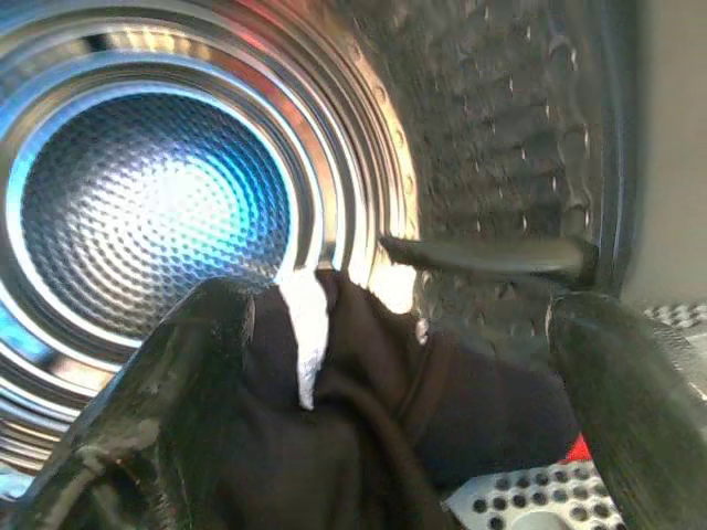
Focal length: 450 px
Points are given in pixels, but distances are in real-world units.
Query: What distance is there between the point at (x=37, y=325) and the point at (x=213, y=91)?
Result: Approximately 34.1 centimeters.
Query: By what amount is the point at (x=213, y=91) deeper than the point at (x=24, y=428)?
Result: The point at (x=213, y=91) sits 12.5 centimeters further back.
Query: Looking at this photo, what's the depth of the point at (x=302, y=28)?
Result: 53.5 centimeters.
Query: What is the depth value of the point at (x=22, y=130)?
Result: Approximately 47.6 centimeters.
Query: Nearer to camera: the point at (x=252, y=86), or the point at (x=37, y=325)?
Result: The point at (x=37, y=325).
Query: How far is the point at (x=24, y=428) away from the point at (x=22, y=130)?
Result: It's about 30.8 centimeters.
Query: What distance separates the point at (x=50, y=95) from the camera?
Result: The camera is 48.5 centimeters from the point at (x=50, y=95).
Query: Kindly provide the distance between the point at (x=50, y=95) and the point at (x=302, y=28).
Result: Somewhere around 29.0 centimeters.
